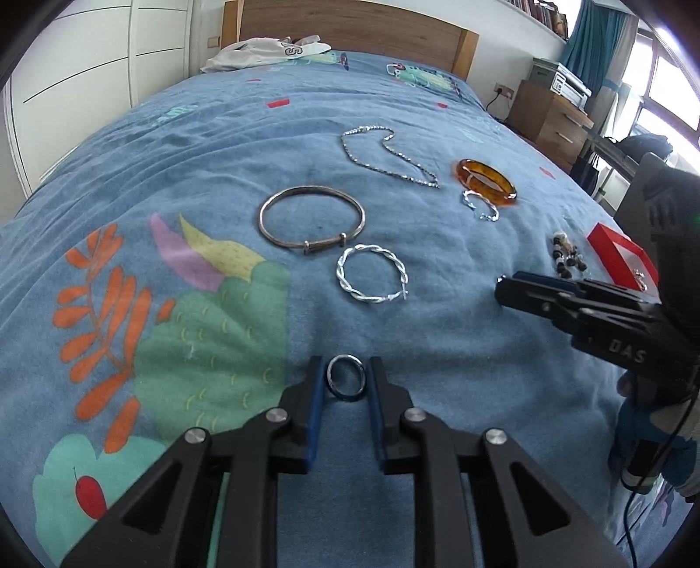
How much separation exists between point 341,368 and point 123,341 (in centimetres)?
11.2

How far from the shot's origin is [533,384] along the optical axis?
11.9cm

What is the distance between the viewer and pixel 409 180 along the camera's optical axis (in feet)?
0.701

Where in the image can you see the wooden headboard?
(350, 26)

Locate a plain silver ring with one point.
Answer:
(346, 382)

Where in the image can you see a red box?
(621, 256)

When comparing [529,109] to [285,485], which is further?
[529,109]

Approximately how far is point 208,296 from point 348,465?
101mm

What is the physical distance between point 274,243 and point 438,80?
138.1 centimetres

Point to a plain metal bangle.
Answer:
(310,225)

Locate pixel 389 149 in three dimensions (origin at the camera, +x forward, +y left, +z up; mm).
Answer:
(248, -44, 151)

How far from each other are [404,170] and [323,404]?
209 millimetres

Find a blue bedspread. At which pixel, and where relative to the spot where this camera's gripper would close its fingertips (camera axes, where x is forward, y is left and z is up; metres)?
(218, 144), offset (0.082, 0.126, 0.182)

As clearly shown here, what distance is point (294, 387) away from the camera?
97 mm

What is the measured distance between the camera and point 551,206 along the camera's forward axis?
0.872 feet

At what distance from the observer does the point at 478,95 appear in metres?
1.322

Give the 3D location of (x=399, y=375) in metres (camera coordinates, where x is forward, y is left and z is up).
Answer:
(0.116, -0.024, -0.037)

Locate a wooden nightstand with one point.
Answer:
(551,117)

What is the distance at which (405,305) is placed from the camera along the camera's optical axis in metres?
0.139

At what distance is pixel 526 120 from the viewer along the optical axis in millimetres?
1253

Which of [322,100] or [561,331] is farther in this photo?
[322,100]

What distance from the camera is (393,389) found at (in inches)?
3.74

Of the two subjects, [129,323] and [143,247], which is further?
[143,247]
